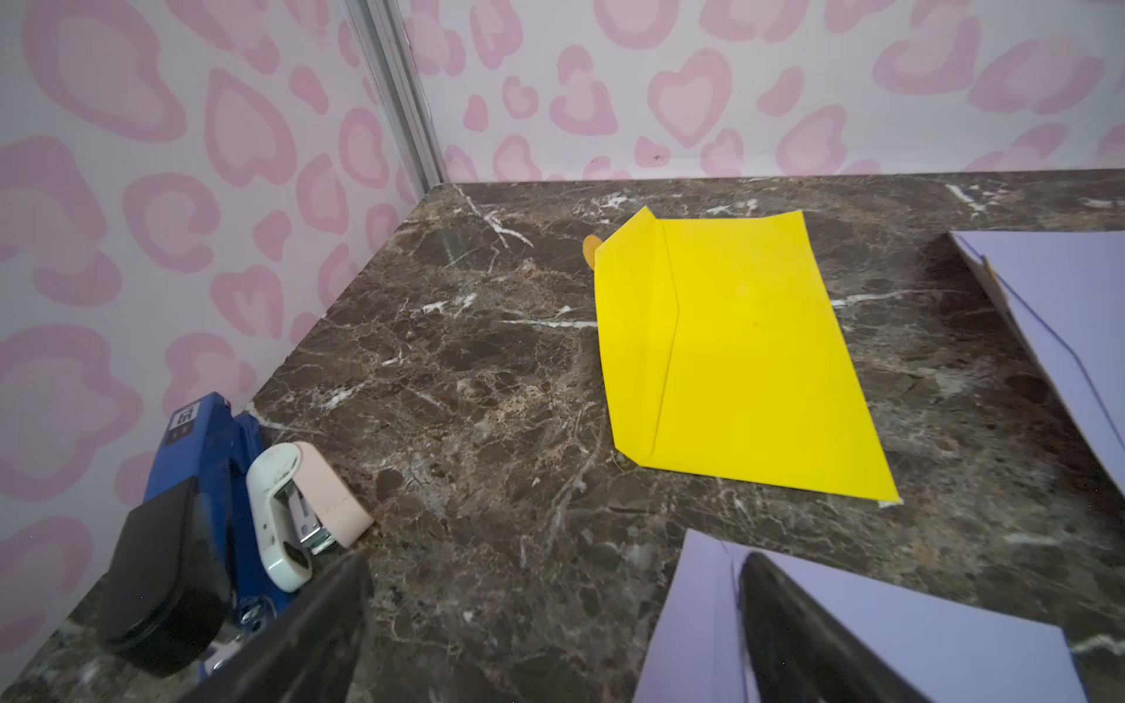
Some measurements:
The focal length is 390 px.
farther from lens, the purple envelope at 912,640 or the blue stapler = blue stapler
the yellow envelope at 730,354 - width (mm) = 142
